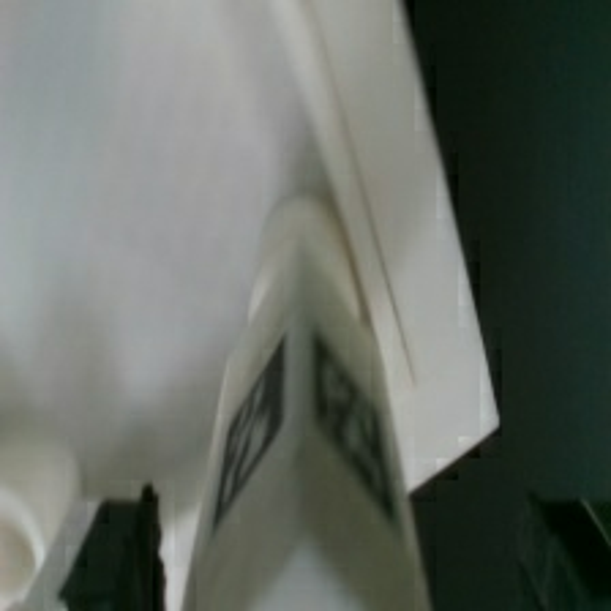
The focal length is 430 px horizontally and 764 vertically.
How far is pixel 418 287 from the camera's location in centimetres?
12.9

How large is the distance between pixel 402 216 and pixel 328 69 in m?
0.032

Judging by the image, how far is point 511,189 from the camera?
152 mm

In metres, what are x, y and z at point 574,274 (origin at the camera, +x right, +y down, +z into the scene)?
(0.098, -0.006, 0.160)

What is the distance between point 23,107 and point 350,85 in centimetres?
10.7

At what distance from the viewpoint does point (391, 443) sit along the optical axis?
9.9cm

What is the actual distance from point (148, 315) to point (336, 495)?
0.359 ft

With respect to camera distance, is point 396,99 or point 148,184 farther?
point 148,184

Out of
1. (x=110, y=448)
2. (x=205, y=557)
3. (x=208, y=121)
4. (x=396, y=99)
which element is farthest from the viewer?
(x=110, y=448)

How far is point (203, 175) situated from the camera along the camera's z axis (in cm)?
14.7

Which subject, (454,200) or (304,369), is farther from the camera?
(454,200)

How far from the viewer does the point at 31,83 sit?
0.455ft

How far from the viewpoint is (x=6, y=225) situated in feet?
0.489

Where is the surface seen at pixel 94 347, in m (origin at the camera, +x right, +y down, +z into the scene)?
(-0.080, 0.010, 0.160)

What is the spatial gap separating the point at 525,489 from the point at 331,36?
13.6cm

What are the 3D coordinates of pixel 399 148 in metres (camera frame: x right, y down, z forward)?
(0.025, -0.024, 0.120)

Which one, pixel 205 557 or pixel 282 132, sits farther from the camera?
pixel 282 132

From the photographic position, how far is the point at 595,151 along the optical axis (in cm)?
15.0

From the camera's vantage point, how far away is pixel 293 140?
0.145 metres

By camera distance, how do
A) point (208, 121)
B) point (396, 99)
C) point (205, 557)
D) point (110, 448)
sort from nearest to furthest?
point (205, 557) → point (396, 99) → point (208, 121) → point (110, 448)

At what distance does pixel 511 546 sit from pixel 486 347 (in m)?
0.058

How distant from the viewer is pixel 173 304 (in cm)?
15.7
